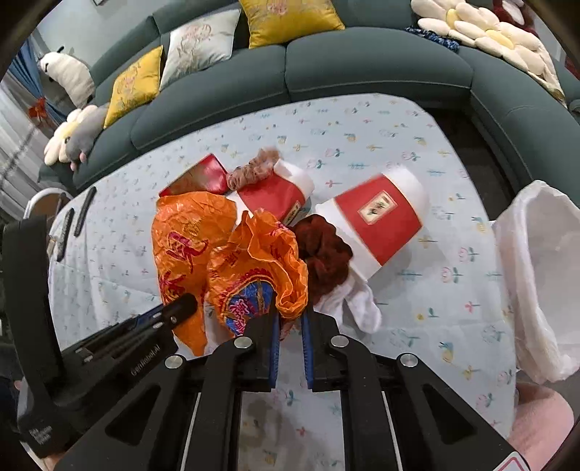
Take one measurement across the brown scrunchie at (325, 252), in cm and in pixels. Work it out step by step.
Real size ≈ 5.2 cm
Edge pixels: (315, 214), (334, 288)
Apparent size = √((334 - 315)² + (288 - 214)²) = 76 px
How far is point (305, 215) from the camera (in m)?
0.237
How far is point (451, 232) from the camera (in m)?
0.188
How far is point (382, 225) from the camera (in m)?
0.143
